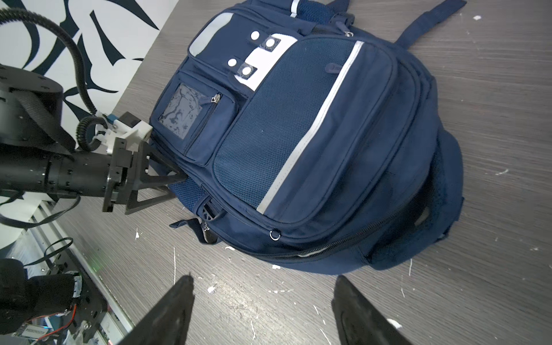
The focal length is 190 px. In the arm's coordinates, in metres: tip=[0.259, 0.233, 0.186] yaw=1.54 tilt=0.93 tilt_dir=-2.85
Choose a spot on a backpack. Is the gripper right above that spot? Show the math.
Backpack: pixel (296, 121)
Spot straight below the gripper: (308, 271)
Gap right in the picture ≈ 0.009 m, ignoring height (the point only appears left of the landing spot because of the viewpoint)
Gap up in the picture ≈ 0.138 m
Picture right, in the arm's axes = (cos(yaw), sin(yaw)) = (cos(1.54), sin(1.54)) = (0.031, 1.000)
Picture up, in the arm's axes = (-sin(yaw), cos(yaw)) = (-1.000, 0.031)
Move = gap right × picture right + gap up × picture up = 0.009 × (0.031, 1.000) + 0.138 × (-1.000, 0.031) = (-0.138, 0.013) m
Goal = tip + move = (0.259, 0.233) + (-0.138, 0.013) = (0.121, 0.246) m
Length of the move = √((-0.138)² + 0.013²) = 0.139 m
Lined up (within 0.02 m)? 0.139 ≥ 0.02, so no
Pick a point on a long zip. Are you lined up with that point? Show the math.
Long zip: pixel (217, 96)
Spot straight below the gripper: (308, 271)
Gap right in the picture ≈ -0.102 m
Gap up in the picture ≈ 0.212 m
Picture right, in the arm's axes = (cos(yaw), sin(yaw)) = (cos(1.54), sin(1.54)) = (0.031, 1.000)
Picture up, in the arm's axes = (-sin(yaw), cos(yaw)) = (-1.000, 0.031)
Move = gap right × picture right + gap up × picture up = -0.102 × (0.031, 1.000) + 0.212 × (-1.000, 0.031) = (-0.215, -0.095) m
Goal = tip + move = (0.259, 0.233) + (-0.215, -0.095) = (0.044, 0.138) m
Length of the move = √((-0.215)² + (-0.095)²) = 0.235 m
Lined up (within 0.02 m)? 0.235 ≥ 0.02, so no
